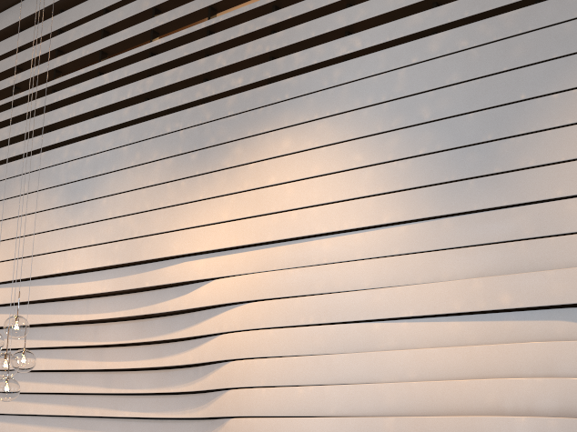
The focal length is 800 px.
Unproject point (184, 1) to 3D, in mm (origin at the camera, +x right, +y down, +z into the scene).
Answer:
(-770, -1565, 6282)

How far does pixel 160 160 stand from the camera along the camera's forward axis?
19.0ft

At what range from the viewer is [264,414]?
4.61 metres

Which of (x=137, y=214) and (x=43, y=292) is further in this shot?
(x=43, y=292)

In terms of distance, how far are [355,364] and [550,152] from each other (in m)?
1.46

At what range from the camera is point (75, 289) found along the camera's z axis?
615cm

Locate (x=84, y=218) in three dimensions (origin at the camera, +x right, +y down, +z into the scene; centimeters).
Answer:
(-155, 3, 618)

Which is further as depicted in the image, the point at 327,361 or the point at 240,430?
the point at 240,430

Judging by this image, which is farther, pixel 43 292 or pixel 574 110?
pixel 43 292

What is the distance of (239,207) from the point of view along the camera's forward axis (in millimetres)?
5210

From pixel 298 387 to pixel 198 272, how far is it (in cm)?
126

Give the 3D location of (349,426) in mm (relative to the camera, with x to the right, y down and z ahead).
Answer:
(304, 1037, 3860)

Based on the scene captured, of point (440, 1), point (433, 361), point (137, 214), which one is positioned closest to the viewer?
point (433, 361)

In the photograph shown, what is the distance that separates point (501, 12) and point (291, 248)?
5.71 feet

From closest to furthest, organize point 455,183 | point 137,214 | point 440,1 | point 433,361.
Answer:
point 433,361 → point 455,183 → point 440,1 → point 137,214

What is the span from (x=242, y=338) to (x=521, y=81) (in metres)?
2.18

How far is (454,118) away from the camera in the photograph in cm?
440

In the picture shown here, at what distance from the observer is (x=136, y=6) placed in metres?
6.50

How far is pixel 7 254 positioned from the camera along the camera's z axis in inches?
264

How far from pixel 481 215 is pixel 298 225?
1175mm

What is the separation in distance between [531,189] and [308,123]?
5.04 feet

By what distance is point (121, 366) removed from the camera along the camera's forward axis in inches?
237

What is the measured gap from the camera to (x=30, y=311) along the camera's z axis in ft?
21.4
